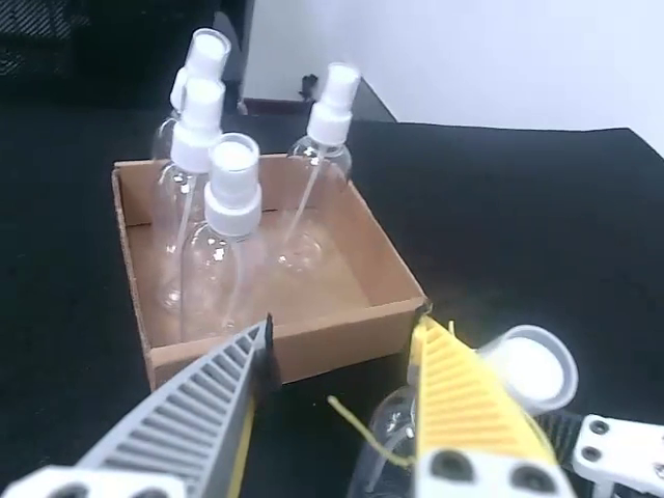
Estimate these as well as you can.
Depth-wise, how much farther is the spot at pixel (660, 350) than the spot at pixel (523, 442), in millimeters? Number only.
288

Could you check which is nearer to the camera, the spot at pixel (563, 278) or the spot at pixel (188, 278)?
spot at pixel (188, 278)

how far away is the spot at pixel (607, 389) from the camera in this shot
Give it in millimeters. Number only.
330

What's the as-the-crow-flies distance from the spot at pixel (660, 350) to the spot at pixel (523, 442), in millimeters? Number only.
374

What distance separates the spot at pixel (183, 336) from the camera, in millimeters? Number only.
255

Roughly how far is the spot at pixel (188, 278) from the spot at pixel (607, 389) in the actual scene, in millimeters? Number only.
297

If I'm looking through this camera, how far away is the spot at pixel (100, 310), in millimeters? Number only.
283

